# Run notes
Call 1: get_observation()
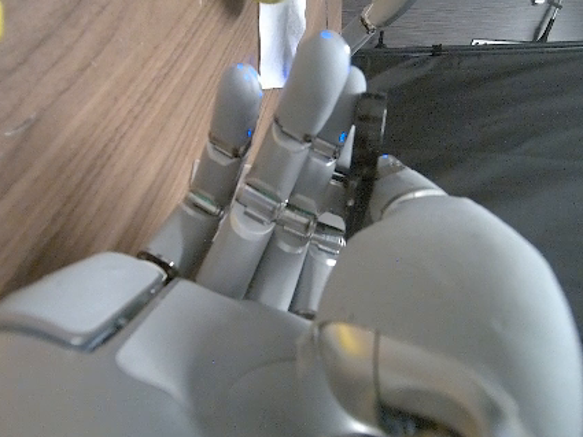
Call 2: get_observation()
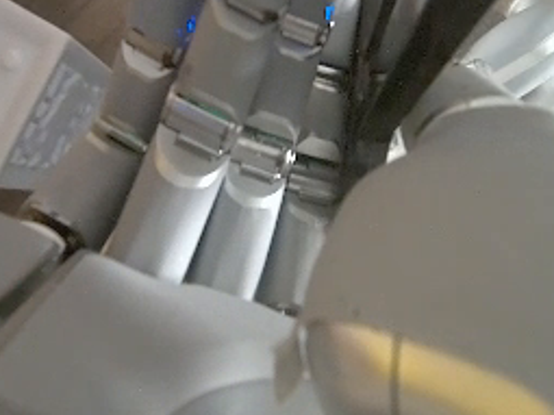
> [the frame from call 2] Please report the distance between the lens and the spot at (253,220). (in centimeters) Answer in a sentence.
The spot at (253,220) sits 10.2 cm from the camera.
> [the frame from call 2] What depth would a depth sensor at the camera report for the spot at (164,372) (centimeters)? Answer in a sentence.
The spot at (164,372) lies at roughly 6.5 cm from the camera.
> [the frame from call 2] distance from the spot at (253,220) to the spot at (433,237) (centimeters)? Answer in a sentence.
In the real scene, the spot at (253,220) and the spot at (433,237) are separated by 4.7 cm, point to point.
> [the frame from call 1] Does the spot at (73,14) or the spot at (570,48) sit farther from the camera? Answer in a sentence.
Between the spot at (73,14) and the spot at (570,48), the object deeper in the scene is the spot at (570,48).
